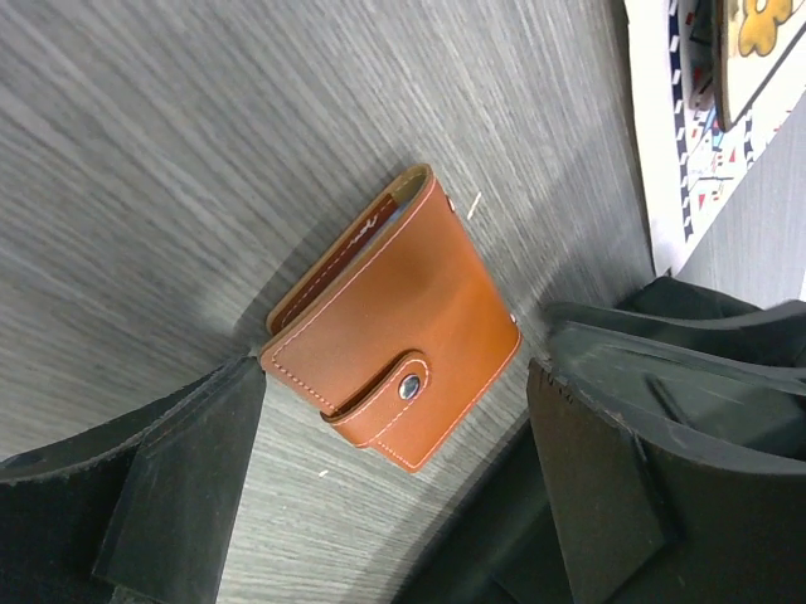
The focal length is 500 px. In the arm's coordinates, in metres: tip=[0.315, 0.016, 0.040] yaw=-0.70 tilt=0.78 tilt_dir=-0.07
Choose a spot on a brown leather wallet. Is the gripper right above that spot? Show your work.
Brown leather wallet: at (396, 332)
Where the gripper would land: (364, 345)
Error right in the picture ≈ 0.012 m
Error up in the picture ≈ 0.001 m
Picture right, in the arm's axes = (cos(yaw), sin(yaw)) = (cos(-0.70), sin(-0.70)) = (0.765, -0.644)
Picture up, in the arm's axes = (-sin(yaw), cos(yaw)) = (0.644, 0.765)
Move = error right × picture right + error up × picture up = 0.012 × (0.765, -0.644) + 0.001 × (0.644, 0.765) = (0.010, -0.007) m
Target = tip + move = (0.315, 0.016) + (0.010, -0.007) = (0.325, 0.009) m
Length of the move = √(0.010² + (-0.007)²) = 0.012 m
Lined up (within 0.02 m)? 0.012 < 0.02, so yes
